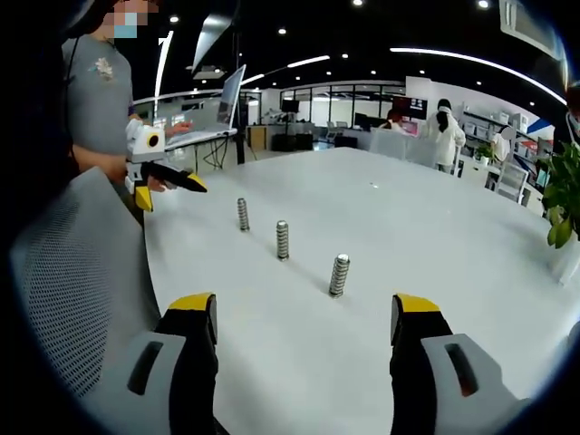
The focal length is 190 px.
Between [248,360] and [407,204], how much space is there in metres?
0.466

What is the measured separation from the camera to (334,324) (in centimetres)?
16.8

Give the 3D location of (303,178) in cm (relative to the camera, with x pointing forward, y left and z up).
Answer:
(59.5, -1.5, 10.9)

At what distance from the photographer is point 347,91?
479.0 centimetres

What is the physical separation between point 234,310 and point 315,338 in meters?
0.091

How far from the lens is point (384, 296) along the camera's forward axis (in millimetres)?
195

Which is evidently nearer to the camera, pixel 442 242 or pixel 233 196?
pixel 442 242

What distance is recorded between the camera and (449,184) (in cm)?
63.3

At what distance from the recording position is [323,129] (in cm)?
505.4

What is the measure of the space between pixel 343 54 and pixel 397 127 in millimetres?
2964

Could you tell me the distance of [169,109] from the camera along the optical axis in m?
4.001

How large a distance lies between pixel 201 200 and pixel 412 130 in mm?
3330

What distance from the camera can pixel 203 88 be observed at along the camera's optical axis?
432.3cm

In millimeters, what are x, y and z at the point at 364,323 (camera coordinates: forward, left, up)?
(166, -68, -115)

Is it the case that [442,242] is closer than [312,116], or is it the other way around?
[442,242]

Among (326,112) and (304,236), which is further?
(326,112)

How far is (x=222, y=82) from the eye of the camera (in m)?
4.304

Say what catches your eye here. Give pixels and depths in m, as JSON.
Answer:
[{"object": "coil spring", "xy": [339, 275], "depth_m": 0.190}]
